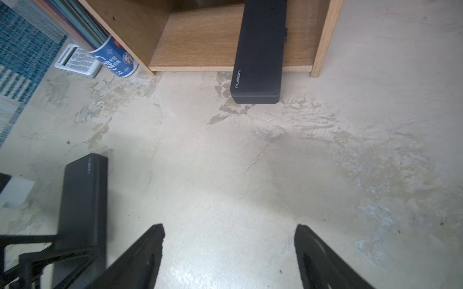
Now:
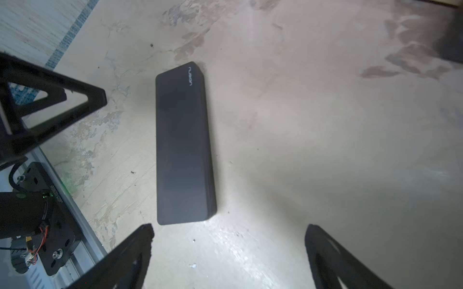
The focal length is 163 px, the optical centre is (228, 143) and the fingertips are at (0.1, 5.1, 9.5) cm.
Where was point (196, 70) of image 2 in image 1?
[96, 158]
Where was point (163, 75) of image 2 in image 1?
[69, 166]
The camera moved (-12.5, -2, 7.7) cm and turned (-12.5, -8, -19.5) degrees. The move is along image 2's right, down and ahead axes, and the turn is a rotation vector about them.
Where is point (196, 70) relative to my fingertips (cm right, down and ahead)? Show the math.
In image 1: (96, 158)
Lens distortion: small
With the camera's turn undone = (96, 158) rotated by (12.5, 8, 19.5) degrees = (135, 85)
Parallax in x = 135 - 196 = -61 px
Pixels from centre = 135 - 228 = -93 px
Depth = (focal length * move right - pixels from centre * move ahead) / parallax = (163 * (-12.5) - (-93) * 7.7) / (-61) = (-2037.5 - (-716.1)) / (-61) = -1321.4 / (-61) = 21.7 cm
Right of the camera ≈ -4.3 cm
Down from the camera ≈ -9.0 cm
From the fingertips = (right, down, depth) - fingertips = (-4.3, -9.0, 21.7) - (0.1, 5.1, 9.5) = (-4.4, -14.1, 12.2) cm
Between the fingers? no
